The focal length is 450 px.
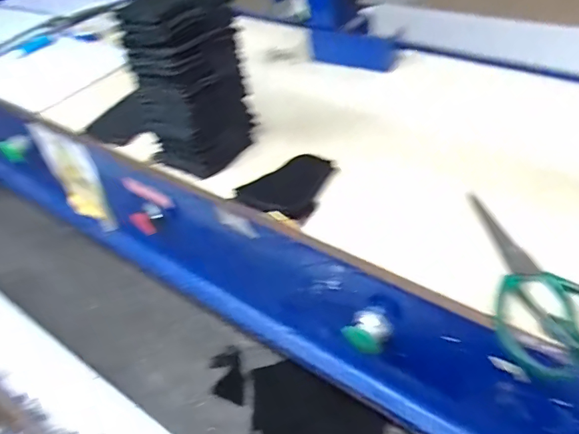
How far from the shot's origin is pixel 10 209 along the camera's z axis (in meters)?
0.983

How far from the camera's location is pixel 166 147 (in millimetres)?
526

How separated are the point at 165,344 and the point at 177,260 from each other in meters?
0.164

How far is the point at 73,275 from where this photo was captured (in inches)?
33.38

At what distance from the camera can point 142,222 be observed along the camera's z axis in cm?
58.3

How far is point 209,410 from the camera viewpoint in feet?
2.136

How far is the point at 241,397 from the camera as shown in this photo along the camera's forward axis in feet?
2.158

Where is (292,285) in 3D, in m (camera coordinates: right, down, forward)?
(0.004, 0.076, 0.498)

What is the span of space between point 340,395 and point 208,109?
0.425 meters

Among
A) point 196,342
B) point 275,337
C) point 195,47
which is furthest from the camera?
point 196,342

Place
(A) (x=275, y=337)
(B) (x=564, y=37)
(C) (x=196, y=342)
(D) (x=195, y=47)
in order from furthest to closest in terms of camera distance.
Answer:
(B) (x=564, y=37) > (C) (x=196, y=342) > (A) (x=275, y=337) > (D) (x=195, y=47)

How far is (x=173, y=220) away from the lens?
0.596 metres

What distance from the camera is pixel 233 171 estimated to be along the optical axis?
1.767 feet

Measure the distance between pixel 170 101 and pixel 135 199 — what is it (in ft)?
0.612

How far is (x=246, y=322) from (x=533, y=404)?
347 millimetres

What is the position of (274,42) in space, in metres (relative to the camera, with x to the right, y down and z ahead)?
(-0.023, -0.281, 0.741)

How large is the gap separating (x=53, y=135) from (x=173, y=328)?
0.340m

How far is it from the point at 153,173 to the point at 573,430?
1.668 feet

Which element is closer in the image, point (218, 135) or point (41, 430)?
point (218, 135)

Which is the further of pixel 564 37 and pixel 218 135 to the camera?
pixel 564 37

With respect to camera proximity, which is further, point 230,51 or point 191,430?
point 191,430

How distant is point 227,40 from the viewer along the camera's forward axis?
0.486 m

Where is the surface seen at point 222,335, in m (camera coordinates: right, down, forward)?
(-0.107, 0.190, 0.725)
